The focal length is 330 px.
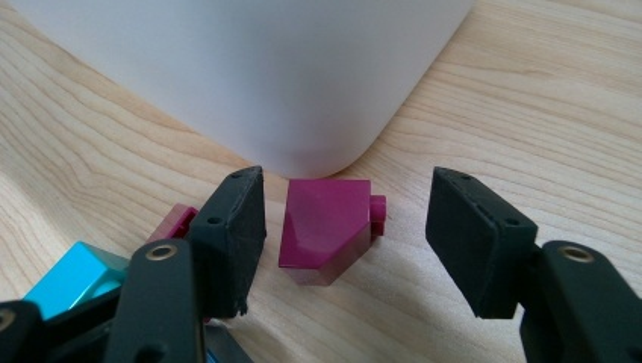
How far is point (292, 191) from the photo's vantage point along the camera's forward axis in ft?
0.325

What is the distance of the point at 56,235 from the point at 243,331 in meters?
0.108

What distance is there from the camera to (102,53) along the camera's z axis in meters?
0.140

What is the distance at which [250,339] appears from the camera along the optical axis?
0.409 ft

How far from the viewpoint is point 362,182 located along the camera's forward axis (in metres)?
0.099

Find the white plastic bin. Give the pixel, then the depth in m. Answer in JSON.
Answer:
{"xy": [250, 74], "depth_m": 0.084}

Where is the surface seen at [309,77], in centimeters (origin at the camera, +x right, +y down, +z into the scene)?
(-0.3, -2.7, 8.6)

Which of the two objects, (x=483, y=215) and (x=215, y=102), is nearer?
(x=483, y=215)

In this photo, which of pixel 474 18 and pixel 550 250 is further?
pixel 474 18

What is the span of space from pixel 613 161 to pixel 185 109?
179 mm

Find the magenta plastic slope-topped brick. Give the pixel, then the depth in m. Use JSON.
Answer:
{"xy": [326, 227], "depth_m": 0.109}

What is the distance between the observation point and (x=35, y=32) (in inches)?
9.47

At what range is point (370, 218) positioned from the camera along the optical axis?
99mm

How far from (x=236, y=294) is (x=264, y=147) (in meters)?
0.052

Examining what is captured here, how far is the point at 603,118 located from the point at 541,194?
5.0cm

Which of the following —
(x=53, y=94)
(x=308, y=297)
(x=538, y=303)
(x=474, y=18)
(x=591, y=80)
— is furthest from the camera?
(x=53, y=94)

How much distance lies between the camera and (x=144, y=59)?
10.9 cm

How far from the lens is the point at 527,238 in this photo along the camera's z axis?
0.068 m

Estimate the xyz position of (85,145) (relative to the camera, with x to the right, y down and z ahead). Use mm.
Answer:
(-131, -20, 182)
